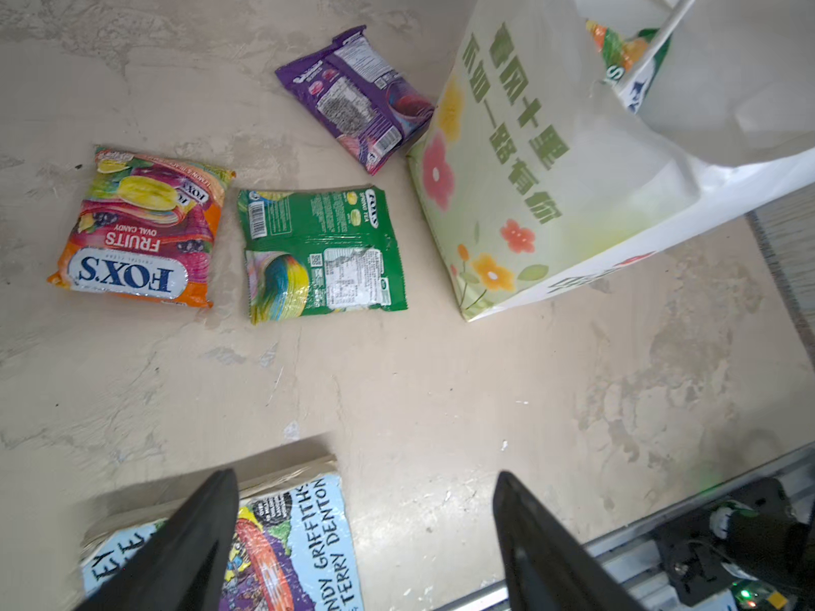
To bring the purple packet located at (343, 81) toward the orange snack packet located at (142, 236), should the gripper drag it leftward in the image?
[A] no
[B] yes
B
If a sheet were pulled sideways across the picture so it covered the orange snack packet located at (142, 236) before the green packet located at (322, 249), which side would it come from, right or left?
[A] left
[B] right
A
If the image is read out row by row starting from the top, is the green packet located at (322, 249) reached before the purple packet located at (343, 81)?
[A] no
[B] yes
A
